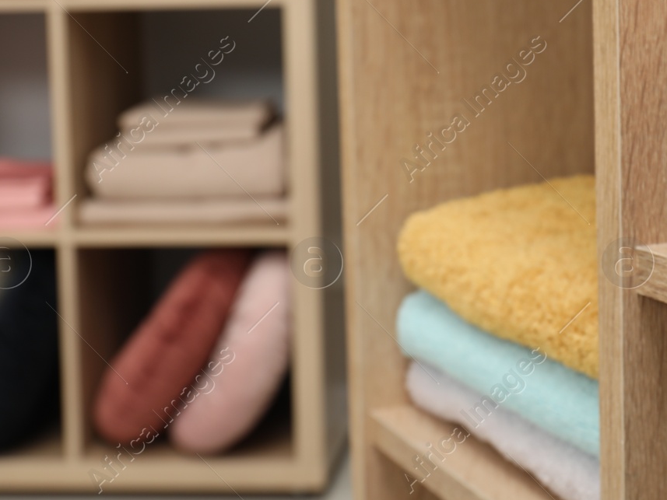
Q: What's the physical length of the taupe folded towel located at (x=194, y=169)? Give it in feet. Just the number.
A: 1.0
Q: Based on this photo, what's the distance between the taupe folded towel located at (x=194, y=169) and the yellow folded towel located at (x=516, y=264)? Give it in feet. Just the number.
A: 3.0
